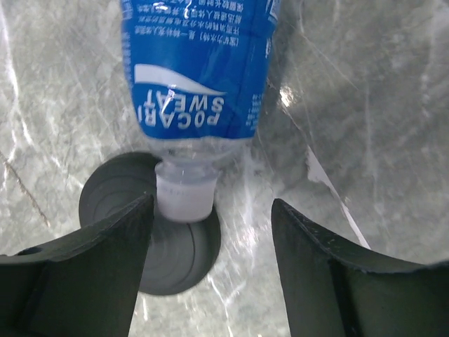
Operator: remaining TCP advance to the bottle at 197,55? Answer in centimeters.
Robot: It's 1.1 cm.
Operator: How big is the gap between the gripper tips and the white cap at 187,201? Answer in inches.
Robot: Looks like 0.7 in.
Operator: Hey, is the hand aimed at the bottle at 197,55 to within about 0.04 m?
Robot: No.
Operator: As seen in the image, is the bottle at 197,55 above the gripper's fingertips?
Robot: Yes.
